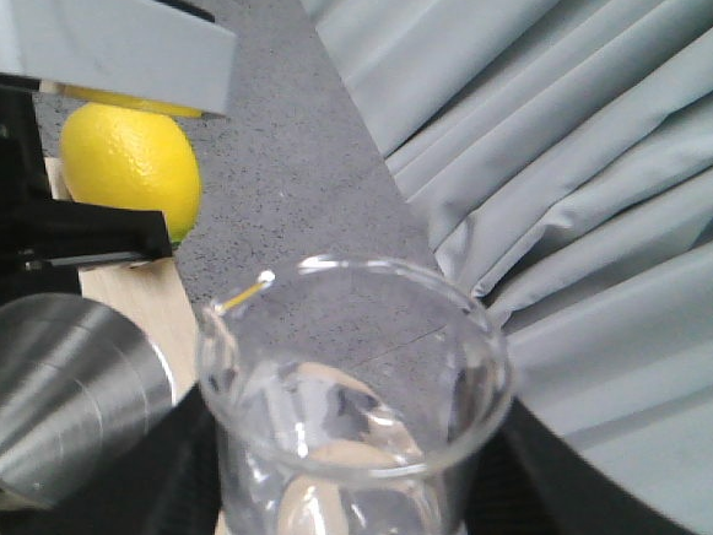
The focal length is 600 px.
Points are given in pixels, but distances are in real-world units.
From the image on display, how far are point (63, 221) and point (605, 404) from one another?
0.525m

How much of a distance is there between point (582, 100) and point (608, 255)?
140mm

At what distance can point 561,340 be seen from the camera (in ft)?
1.844

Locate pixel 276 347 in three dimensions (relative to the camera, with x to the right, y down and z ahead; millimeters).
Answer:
(-16, 16, 118)

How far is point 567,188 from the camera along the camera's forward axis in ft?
1.753

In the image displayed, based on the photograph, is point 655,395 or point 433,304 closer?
point 433,304

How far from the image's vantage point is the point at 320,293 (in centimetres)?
11.5

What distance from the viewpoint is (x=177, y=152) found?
1.017 ft

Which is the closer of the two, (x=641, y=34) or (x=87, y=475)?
(x=87, y=475)

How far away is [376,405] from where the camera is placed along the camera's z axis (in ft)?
0.415

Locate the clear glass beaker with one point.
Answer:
(355, 399)

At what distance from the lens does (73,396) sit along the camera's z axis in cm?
13.9

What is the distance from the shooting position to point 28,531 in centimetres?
6.6

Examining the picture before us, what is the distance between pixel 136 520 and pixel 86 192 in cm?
26.0

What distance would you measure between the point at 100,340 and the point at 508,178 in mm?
515

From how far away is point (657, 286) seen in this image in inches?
19.99

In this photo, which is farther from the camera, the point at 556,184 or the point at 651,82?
the point at 556,184

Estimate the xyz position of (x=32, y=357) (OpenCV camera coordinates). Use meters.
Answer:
(-0.071, 0.020, 0.132)
